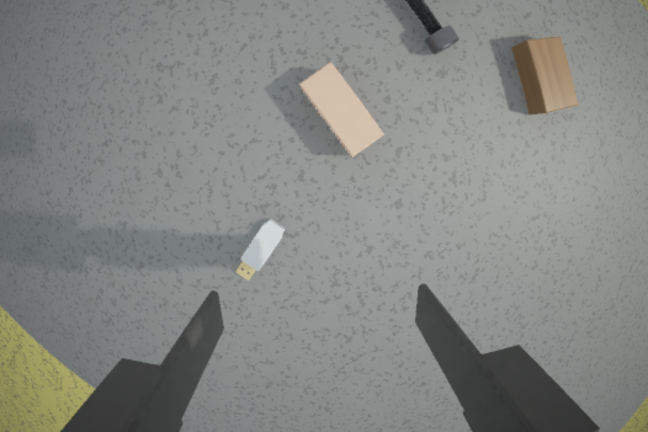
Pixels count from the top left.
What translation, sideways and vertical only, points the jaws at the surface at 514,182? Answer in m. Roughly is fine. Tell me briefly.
I'd say 0.15 meters right and 0.05 meters up.

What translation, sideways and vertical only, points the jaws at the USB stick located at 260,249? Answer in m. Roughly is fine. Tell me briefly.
I'd say 0.04 meters left and 0.00 meters up.

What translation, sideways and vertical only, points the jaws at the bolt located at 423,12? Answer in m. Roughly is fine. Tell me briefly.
I'd say 0.07 meters right and 0.17 meters up.

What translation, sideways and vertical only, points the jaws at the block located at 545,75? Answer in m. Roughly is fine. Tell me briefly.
I'd say 0.17 meters right and 0.13 meters up.

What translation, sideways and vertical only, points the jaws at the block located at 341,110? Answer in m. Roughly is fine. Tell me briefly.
I'd say 0.01 meters right and 0.10 meters up.

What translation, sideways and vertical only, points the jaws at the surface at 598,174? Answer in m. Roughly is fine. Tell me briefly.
I'd say 0.26 meters right and 0.06 meters up.

